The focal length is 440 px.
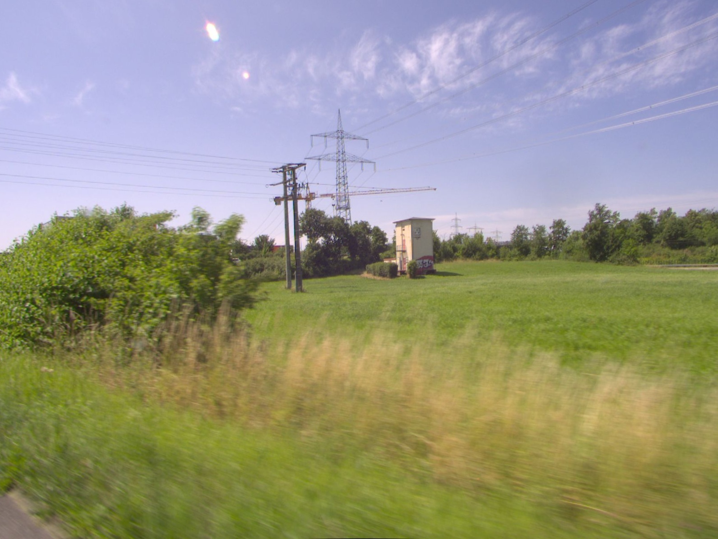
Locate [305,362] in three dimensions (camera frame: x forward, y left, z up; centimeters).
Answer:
(1354, 163, -275)

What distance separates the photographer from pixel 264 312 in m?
27.3

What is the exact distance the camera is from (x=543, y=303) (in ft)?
87.0

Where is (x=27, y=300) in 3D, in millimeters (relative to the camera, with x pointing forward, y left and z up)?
(9048, 6786, -617)

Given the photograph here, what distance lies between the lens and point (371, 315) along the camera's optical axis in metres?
22.4

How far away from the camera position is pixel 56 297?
28.5 ft

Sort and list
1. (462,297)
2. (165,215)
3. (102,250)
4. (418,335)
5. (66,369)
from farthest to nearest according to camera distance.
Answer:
1. (462,297)
2. (418,335)
3. (165,215)
4. (102,250)
5. (66,369)

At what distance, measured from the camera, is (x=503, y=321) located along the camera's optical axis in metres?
20.0

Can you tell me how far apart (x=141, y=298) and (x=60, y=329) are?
1911mm

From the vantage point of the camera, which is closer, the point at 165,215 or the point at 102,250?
the point at 102,250

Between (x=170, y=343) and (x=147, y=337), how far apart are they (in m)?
0.35

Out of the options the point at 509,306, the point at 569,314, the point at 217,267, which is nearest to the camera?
the point at 217,267

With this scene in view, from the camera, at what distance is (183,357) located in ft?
20.8

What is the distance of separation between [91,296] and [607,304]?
2702 cm

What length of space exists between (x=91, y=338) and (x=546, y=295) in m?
30.5

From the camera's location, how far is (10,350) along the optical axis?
8.77 metres

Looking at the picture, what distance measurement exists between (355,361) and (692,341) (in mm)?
11002

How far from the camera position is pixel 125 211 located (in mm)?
13294

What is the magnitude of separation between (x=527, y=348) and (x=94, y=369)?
1234 cm

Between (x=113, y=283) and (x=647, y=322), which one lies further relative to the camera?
(x=647, y=322)

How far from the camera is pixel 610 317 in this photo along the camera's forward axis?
65.3 ft

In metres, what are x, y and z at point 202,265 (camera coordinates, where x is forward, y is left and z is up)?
(7.33, 2.60, 0.07)

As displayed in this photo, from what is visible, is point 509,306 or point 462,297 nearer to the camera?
point 509,306
